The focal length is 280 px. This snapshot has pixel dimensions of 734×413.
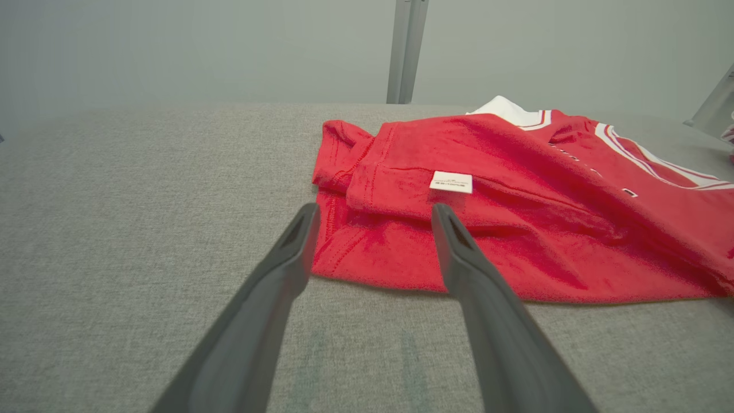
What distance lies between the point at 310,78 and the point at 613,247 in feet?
2.084

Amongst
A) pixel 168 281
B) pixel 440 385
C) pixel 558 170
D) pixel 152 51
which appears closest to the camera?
pixel 440 385

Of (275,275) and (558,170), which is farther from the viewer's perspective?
(558,170)

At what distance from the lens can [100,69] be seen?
575 millimetres

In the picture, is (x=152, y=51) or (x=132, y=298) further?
(x=152, y=51)

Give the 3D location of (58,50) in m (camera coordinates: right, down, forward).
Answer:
(-0.642, -0.309, 0.539)

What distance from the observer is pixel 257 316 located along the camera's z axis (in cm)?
6.4

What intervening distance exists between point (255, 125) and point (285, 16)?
1.273 feet

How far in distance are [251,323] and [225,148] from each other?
24.5 cm

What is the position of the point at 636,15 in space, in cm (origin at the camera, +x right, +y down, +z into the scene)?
(67.8, -45.7, 64.9)

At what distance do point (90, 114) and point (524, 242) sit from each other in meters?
0.493

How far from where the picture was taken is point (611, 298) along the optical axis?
167mm

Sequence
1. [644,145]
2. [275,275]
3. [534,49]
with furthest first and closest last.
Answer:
[534,49], [644,145], [275,275]

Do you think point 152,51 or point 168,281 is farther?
point 152,51

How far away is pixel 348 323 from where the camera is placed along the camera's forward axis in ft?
0.503

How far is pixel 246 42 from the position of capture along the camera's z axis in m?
0.584

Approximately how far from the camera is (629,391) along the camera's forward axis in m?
0.137

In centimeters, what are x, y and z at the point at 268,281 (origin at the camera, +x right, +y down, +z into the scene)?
(-2.5, 2.1, 7.1)

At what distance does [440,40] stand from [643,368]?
67.7cm

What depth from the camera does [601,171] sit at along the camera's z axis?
0.878ft

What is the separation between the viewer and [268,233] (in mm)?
193

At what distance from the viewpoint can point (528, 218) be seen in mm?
193

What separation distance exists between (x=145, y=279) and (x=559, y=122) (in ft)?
1.408
